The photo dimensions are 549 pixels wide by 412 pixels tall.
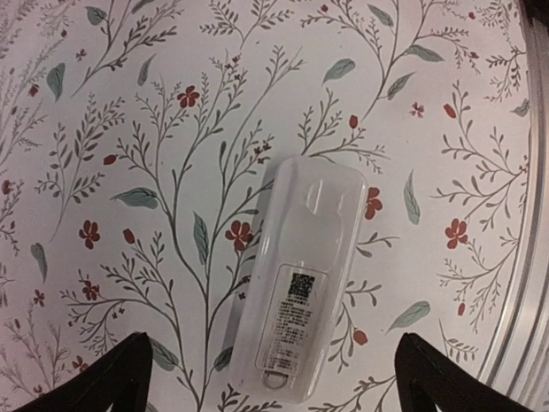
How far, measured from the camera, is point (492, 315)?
0.159m

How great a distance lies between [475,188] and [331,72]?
0.119 metres

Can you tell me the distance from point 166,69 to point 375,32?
5.58 inches

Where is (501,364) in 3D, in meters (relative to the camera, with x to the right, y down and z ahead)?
(0.165, 0.117, 0.156)

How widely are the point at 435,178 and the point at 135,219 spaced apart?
181 mm

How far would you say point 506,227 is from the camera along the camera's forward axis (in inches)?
6.45

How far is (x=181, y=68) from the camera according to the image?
171 millimetres

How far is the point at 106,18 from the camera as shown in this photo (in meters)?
0.175

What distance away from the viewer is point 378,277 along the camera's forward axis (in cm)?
16.2

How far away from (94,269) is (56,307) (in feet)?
0.151

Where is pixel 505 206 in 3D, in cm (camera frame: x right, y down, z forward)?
(15.7, 0.1, 16.5)

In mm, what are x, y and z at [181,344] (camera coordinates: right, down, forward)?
(-54, 81, 159)

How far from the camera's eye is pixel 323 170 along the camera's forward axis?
0.148 m

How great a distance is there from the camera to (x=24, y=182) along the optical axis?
16.6 centimetres

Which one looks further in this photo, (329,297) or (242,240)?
(242,240)

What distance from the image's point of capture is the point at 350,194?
0.145 metres

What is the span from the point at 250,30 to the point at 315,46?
0.044 m

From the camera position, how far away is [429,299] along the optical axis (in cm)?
16.1

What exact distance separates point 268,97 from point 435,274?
0.478 feet

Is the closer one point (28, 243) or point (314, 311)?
point (314, 311)

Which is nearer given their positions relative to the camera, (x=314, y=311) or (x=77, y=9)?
(x=314, y=311)
